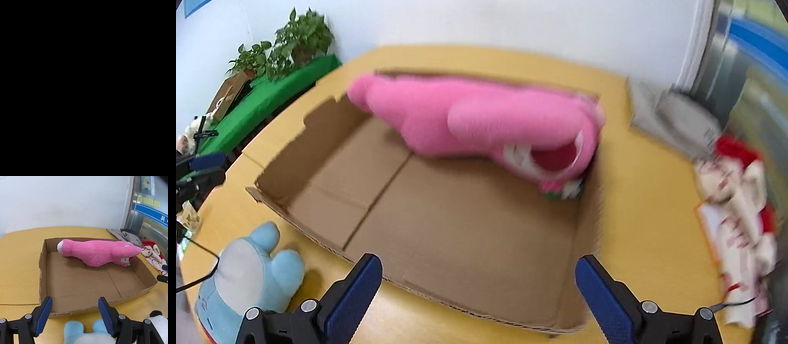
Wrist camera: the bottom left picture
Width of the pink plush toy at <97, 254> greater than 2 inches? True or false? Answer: True.
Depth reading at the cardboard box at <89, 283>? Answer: 14.1 inches.
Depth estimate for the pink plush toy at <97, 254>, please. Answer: 14.0 inches.
